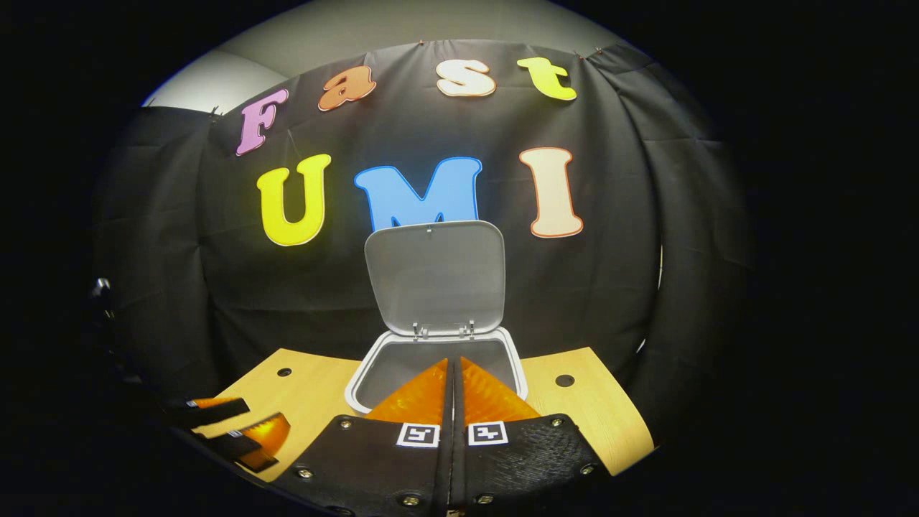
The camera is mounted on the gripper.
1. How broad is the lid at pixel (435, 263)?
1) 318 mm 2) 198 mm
2
